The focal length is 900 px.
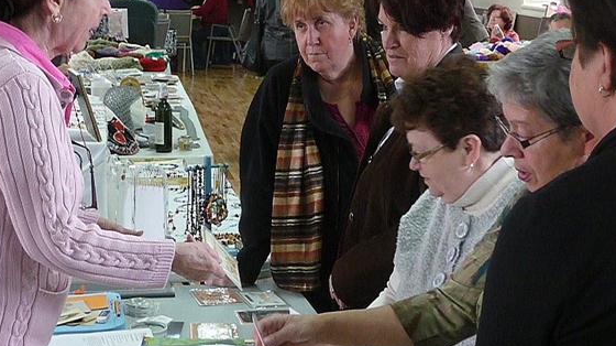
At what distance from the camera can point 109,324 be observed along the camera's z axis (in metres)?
2.12

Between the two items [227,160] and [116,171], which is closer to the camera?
[116,171]

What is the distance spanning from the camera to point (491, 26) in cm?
837

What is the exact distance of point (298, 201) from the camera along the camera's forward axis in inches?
98.6

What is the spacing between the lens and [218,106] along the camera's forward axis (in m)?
10.2

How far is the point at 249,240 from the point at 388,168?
0.56m

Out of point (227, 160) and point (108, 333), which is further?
point (227, 160)

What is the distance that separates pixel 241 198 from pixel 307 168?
9.6 inches

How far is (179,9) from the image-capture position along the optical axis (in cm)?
1294

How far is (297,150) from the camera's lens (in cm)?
249

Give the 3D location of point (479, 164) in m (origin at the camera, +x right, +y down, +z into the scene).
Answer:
(0.34, -0.02, 1.78)

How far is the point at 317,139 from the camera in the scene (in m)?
2.54

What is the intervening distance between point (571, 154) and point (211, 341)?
969 millimetres

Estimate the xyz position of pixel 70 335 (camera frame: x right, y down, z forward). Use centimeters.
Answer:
(-54, 37, 204)

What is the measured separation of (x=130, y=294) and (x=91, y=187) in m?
0.37

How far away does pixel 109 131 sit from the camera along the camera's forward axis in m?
3.60

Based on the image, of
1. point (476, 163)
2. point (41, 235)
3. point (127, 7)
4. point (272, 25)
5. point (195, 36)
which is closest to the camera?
point (41, 235)

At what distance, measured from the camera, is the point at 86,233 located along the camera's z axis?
1.53 meters

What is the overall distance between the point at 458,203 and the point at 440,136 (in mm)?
139

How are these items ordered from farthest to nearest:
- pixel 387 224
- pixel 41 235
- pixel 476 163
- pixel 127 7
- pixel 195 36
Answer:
pixel 195 36
pixel 127 7
pixel 387 224
pixel 476 163
pixel 41 235

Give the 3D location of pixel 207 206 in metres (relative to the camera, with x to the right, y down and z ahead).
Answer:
(-0.32, 0.11, 2.83)

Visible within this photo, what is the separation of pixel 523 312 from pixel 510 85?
587 mm

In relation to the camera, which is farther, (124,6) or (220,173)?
(124,6)
